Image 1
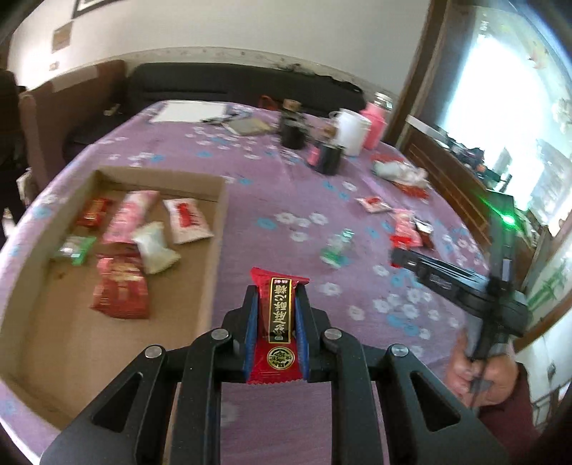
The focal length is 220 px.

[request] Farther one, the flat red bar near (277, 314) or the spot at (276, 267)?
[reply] the spot at (276, 267)
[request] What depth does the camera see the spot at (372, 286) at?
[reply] 0.243 m
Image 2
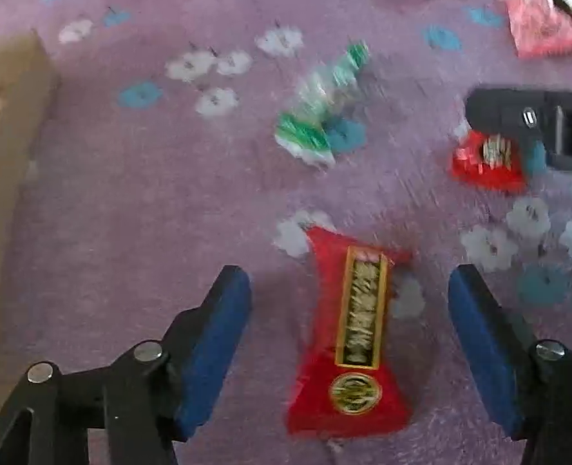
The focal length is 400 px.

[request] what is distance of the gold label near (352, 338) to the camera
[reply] 0.112 m
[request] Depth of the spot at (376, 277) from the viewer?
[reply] 0.120 m
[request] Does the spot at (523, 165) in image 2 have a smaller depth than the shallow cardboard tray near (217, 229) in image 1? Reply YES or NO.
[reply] YES
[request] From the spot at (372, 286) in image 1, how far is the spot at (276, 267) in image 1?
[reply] 0.118 m
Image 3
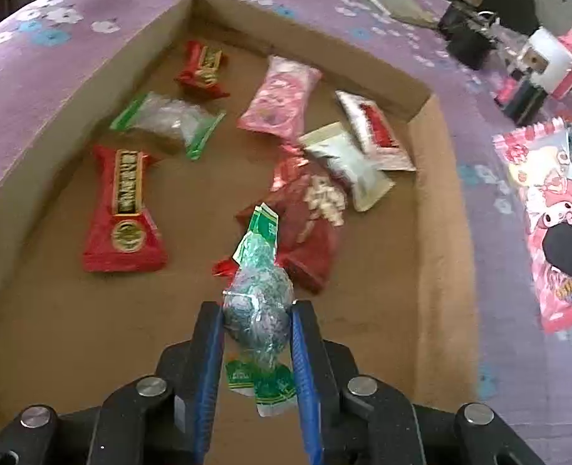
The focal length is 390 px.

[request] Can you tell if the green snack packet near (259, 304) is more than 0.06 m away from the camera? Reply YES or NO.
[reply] YES
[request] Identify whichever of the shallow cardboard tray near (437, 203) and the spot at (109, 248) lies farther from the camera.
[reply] the shallow cardboard tray near (437, 203)
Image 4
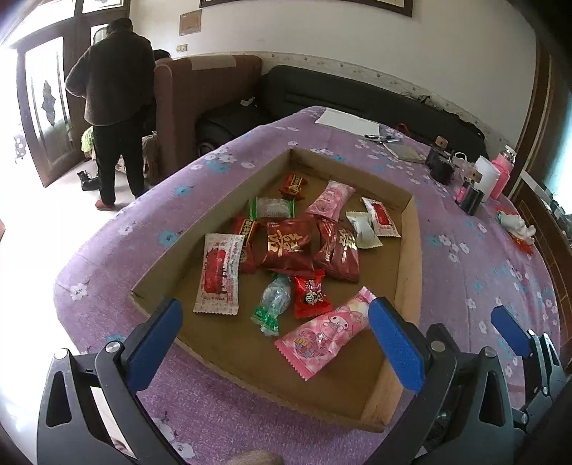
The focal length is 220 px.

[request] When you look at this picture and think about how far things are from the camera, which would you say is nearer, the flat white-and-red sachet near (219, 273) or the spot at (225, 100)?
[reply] the flat white-and-red sachet near (219, 273)
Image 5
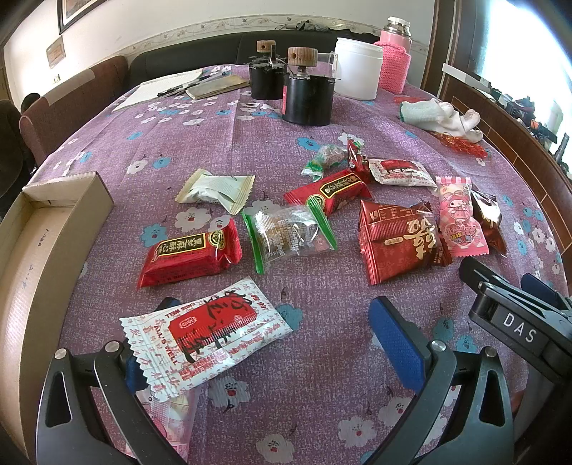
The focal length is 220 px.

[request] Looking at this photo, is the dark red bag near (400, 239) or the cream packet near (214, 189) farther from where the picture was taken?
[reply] the cream packet
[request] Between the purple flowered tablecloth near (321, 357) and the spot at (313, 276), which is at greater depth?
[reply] the spot at (313, 276)
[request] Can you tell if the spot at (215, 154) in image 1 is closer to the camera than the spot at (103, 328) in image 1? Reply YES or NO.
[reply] NO
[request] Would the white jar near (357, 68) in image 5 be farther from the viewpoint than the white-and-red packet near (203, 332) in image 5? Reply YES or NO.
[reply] YES
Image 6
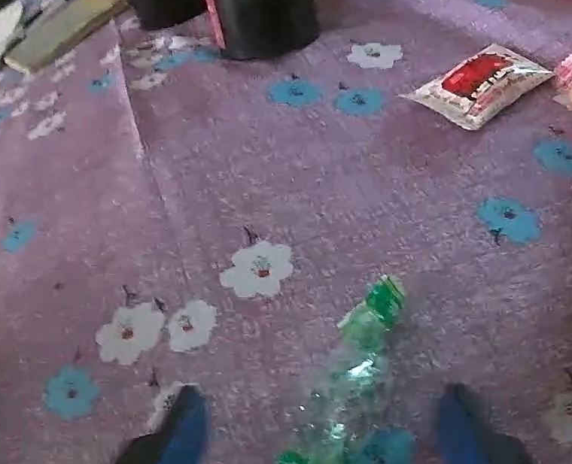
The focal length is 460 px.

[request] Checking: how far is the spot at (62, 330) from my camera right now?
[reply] 0.157 m
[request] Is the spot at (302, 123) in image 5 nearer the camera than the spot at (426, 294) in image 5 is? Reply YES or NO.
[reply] NO
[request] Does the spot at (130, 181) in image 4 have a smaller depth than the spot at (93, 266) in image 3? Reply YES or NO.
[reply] NO
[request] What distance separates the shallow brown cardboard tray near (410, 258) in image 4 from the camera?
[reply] 0.207 m
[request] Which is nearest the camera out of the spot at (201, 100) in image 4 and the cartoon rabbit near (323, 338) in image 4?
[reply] the cartoon rabbit near (323, 338) in image 4
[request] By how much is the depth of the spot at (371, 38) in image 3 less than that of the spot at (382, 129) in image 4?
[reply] 0.223 m
